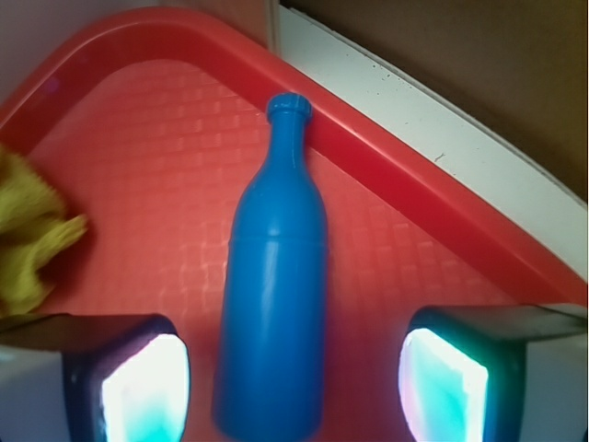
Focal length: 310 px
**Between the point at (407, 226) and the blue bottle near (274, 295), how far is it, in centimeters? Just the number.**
6.7

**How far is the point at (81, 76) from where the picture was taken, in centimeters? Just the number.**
13.6

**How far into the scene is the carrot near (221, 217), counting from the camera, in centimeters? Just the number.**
Not in view.

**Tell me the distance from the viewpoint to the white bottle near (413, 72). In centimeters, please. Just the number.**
No white bottle in view.

